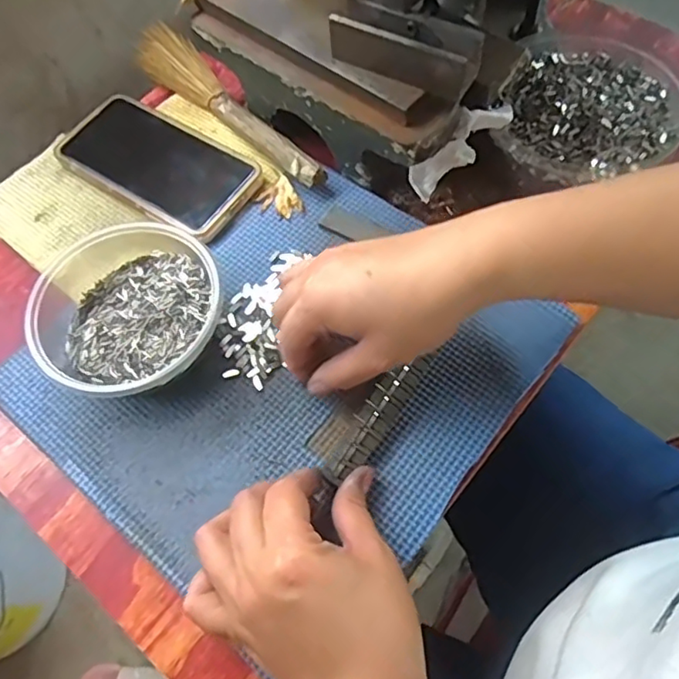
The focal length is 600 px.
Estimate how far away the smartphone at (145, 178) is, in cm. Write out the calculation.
Edge pixels: (79, 122), (241, 209)
Physical size across the line of sight ≈ 13.7 cm
Apparent size = √((241 - 79)² + (209 - 122)²) = 184 px
Depth = focal length · physical size / apparent size = 600 · 13.7 / 184 = 44.7 cm
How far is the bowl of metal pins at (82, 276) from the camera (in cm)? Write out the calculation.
Edge pixels: (25, 308), (221, 308)
Physical size across the line of sight ≈ 12.2 cm
Apparent size = 221 - 25 = 196 px
Depth = focal length · physical size / apparent size = 600 · 12.2 / 196 = 37.3 cm
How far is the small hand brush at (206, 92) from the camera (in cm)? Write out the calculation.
Edge pixels: (141, 39), (325, 176)
Physical size across the line of sight ≈ 18.0 cm
Apparent size = √((325 - 141)² + (176 - 39)²) = 229 px
Depth = focal length · physical size / apparent size = 600 · 18.0 / 229 = 47.2 cm
